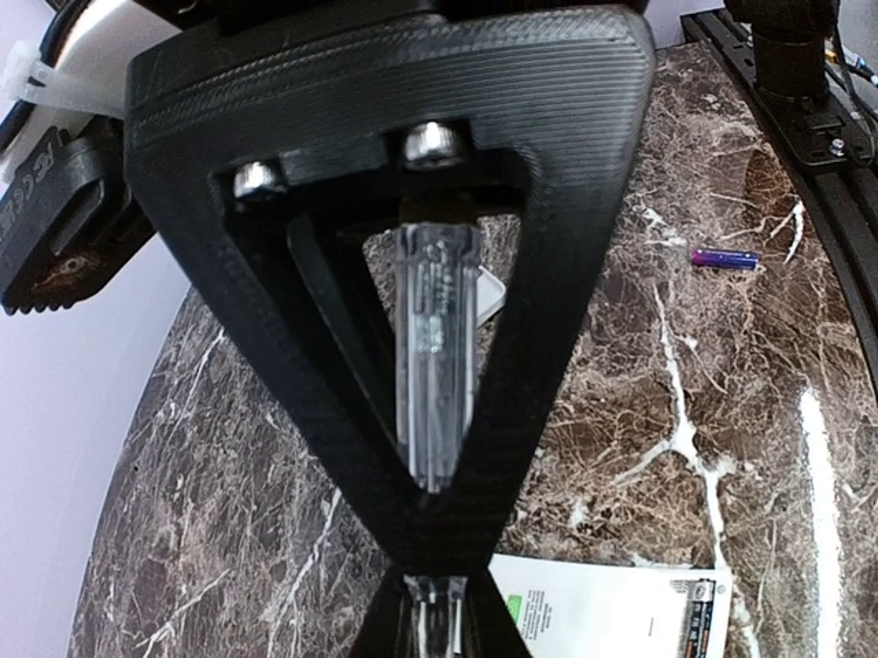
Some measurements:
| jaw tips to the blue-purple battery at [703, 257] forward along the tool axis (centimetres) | 19 |
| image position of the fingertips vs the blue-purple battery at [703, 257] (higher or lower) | lower |
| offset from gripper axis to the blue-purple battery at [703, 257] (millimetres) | right by 166, then up by 25 |
